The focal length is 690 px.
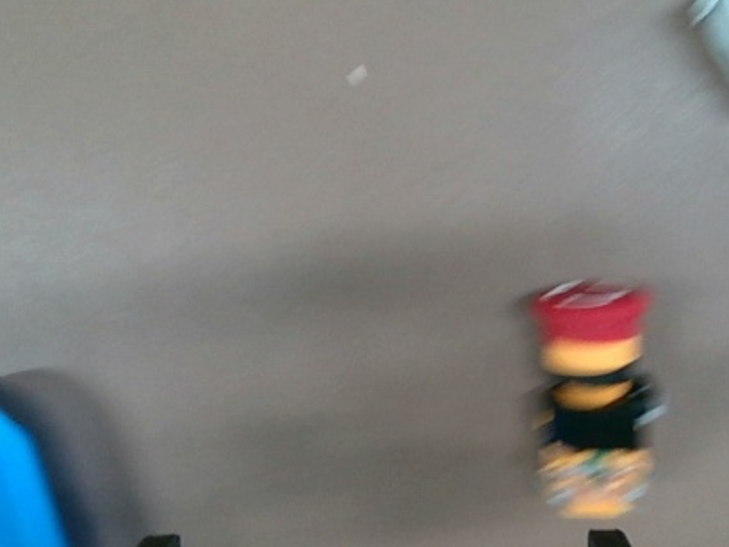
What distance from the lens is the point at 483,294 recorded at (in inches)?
10.12

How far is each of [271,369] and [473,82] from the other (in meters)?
0.14

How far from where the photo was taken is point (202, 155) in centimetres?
27.9

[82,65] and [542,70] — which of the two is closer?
[542,70]

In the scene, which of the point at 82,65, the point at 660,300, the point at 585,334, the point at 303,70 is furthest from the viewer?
the point at 82,65

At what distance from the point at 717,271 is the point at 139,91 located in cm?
23.0

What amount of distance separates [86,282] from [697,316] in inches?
9.57

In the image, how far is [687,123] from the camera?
0.764 feet

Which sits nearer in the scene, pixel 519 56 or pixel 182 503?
pixel 519 56

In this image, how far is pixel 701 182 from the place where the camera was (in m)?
0.23

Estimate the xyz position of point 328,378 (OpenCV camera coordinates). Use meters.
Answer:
(-0.014, 0.042, 0.276)

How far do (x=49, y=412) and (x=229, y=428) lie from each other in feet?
0.27

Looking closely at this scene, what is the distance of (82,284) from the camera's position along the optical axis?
29.8cm

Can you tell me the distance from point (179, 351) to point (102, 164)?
0.268 ft

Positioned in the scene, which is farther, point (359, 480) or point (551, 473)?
point (359, 480)

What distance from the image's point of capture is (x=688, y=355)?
24.1cm

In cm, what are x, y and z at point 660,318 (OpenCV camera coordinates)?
(10.8, 1.6, 24.2)

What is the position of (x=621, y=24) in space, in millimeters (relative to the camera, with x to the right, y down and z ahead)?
(89, -87, 234)

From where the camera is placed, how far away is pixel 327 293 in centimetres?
27.2

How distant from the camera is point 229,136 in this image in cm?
27.5

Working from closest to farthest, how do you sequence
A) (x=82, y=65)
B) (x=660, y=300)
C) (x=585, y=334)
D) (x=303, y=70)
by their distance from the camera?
(x=585, y=334), (x=660, y=300), (x=303, y=70), (x=82, y=65)

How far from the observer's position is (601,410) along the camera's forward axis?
22.3cm

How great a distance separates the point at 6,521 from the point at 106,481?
0.179 feet
